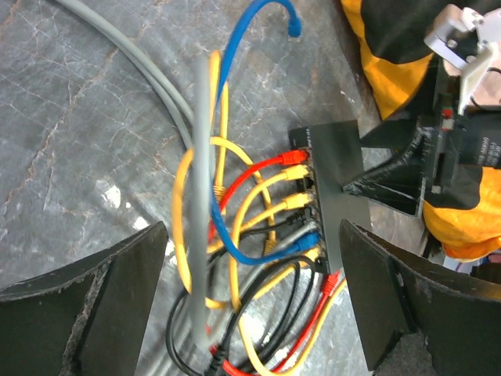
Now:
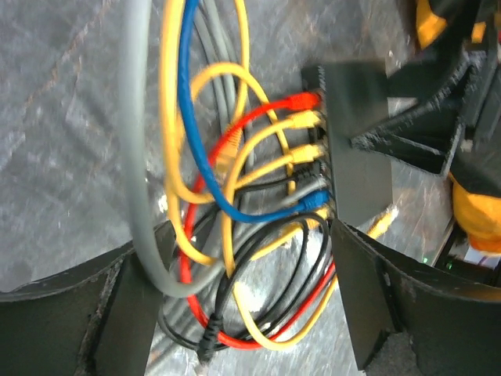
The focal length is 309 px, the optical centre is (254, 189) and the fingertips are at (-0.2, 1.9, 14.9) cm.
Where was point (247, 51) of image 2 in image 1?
[226, 123]
